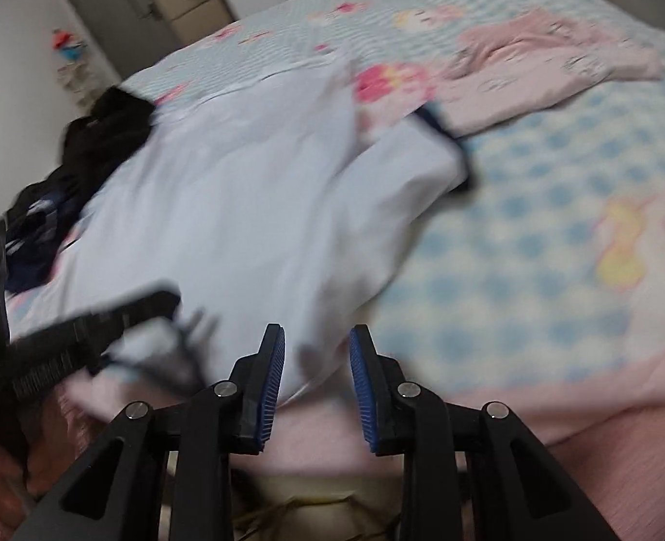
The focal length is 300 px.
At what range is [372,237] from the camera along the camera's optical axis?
170 millimetres

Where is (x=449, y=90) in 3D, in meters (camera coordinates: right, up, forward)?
(0.117, 0.173, 0.235)

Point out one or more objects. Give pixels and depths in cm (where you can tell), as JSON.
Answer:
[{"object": "blue checked cartoon sheet", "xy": [533, 252], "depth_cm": 13.3}, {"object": "pink garment", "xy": [538, 57]}, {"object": "pink fleece blanket", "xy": [558, 426]}]

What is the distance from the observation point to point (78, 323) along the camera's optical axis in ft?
0.337

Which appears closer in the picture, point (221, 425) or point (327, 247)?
point (221, 425)

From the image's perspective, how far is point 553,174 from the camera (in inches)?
5.53

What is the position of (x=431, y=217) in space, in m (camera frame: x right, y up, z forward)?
(0.061, 0.032, 0.172)

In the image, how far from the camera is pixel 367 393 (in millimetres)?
83

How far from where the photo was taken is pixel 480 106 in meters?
0.195

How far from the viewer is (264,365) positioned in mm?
90

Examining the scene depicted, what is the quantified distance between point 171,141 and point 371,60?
334 mm

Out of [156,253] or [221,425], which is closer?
[221,425]

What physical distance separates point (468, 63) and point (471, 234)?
225 mm

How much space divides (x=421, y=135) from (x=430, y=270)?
0.304 feet

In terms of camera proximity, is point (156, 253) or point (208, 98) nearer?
point (156, 253)

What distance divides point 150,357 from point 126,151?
45.6 cm

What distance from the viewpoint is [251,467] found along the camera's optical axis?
137 millimetres

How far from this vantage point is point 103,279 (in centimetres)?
23.9
